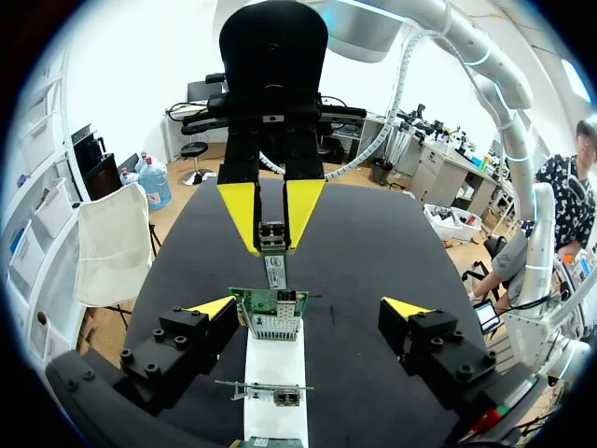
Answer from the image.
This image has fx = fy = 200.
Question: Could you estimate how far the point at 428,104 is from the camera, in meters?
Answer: 2.025m

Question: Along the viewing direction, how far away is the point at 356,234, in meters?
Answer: 0.435m

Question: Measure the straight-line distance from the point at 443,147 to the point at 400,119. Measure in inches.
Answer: 28.5in

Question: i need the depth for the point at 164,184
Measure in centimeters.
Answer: 144.7cm

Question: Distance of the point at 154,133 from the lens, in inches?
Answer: 65.8in

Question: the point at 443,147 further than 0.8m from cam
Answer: yes

